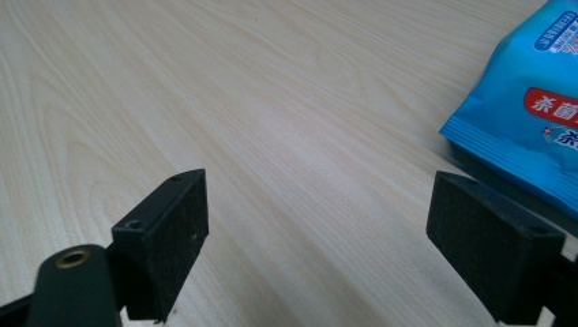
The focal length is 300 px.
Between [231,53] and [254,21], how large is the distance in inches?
2.11

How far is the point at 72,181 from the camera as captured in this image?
15.6 cm

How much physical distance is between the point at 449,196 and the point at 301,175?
0.09 meters

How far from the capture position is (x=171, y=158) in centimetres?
16.8

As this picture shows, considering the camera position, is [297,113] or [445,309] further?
[297,113]

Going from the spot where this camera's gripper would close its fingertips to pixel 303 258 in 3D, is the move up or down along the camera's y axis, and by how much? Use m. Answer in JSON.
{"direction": "down", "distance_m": 0.037}

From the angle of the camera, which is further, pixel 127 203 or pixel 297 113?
pixel 297 113

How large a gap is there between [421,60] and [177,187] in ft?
0.72

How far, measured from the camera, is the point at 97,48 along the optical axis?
0.762ft

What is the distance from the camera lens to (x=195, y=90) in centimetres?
20.4

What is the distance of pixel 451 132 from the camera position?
5.95 inches

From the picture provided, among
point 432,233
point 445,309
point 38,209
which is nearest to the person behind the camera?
point 432,233

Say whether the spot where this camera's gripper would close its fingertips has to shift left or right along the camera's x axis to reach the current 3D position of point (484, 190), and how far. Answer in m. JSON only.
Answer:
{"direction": "right", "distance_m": 0.045}

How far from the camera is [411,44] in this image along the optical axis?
24.4 cm

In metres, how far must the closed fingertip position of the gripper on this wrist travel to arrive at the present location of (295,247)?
0.04

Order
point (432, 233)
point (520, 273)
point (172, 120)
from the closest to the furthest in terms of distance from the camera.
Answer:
point (520, 273), point (432, 233), point (172, 120)

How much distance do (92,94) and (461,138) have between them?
0.23 meters

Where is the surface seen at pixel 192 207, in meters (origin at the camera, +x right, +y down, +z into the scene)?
(-0.028, 0.013, 0.085)

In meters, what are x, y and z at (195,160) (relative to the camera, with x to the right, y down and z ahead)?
(-0.052, -0.002, 0.167)

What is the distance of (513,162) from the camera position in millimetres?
139

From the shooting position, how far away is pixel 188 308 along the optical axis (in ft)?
0.40

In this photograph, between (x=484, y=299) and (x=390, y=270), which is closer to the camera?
(x=484, y=299)

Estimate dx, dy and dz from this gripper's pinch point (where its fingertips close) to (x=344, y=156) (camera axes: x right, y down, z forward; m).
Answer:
(0.023, -0.011, 0.058)

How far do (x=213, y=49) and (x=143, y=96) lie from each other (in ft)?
0.22

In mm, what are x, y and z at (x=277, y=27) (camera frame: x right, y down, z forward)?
(-10, -117, 256)

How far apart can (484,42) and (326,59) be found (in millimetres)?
139

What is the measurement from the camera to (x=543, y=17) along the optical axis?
5.66 inches
